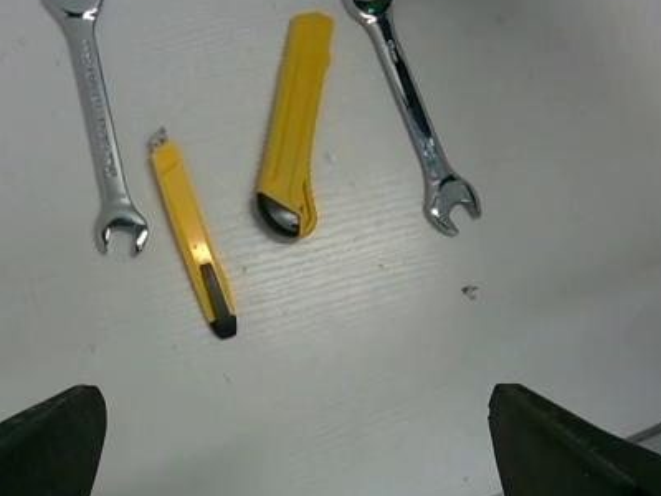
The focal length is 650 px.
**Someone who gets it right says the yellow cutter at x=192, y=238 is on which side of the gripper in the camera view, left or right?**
left

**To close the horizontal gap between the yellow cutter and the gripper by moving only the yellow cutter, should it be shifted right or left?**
right

